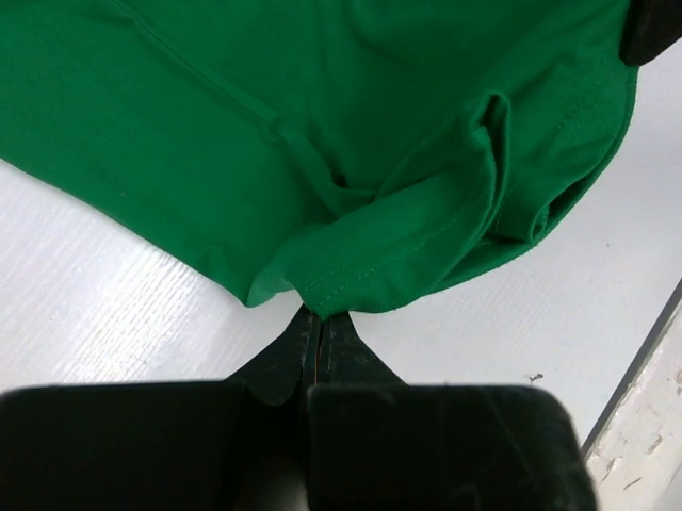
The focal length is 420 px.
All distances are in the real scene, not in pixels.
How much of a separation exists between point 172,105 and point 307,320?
178 mm

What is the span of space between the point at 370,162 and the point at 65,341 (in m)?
0.20

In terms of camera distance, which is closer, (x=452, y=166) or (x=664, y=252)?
(x=452, y=166)

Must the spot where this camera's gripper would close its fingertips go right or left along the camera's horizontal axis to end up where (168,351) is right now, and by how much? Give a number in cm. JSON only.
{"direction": "left", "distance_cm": 9.7}

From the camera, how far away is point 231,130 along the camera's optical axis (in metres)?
0.24

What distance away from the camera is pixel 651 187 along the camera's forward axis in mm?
325

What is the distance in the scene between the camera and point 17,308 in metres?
0.22

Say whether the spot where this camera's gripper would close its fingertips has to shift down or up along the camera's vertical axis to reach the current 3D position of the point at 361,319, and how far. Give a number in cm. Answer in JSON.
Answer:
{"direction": "down", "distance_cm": 2.2}

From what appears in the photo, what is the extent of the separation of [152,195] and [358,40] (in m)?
0.15

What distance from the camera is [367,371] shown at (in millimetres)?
83

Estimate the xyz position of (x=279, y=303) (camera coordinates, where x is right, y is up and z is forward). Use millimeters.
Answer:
(-40, -26, 257)

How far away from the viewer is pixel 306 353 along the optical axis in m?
0.09

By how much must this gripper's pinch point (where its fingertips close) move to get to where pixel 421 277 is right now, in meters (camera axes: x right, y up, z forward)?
(0.035, 0.010, 0.008)

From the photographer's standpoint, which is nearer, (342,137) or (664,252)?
(342,137)

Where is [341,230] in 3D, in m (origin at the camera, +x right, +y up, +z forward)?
(-0.001, 0.012, 0.155)

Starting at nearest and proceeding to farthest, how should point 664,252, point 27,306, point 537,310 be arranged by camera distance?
point 27,306 → point 537,310 → point 664,252

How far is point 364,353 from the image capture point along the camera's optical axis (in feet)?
0.31

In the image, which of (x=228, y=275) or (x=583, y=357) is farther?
(x=583, y=357)

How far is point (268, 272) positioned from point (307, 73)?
0.12 meters

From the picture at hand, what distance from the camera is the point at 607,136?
0.548ft

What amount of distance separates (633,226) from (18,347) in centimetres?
42.2

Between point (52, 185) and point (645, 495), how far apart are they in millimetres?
480

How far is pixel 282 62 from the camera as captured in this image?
0.806 ft

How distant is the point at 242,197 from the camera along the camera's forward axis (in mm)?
246

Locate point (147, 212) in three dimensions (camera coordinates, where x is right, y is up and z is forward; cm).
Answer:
(-11.0, 2.8, 23.3)

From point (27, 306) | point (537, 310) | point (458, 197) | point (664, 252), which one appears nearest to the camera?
point (458, 197)

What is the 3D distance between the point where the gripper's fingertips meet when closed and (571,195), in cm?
11.1
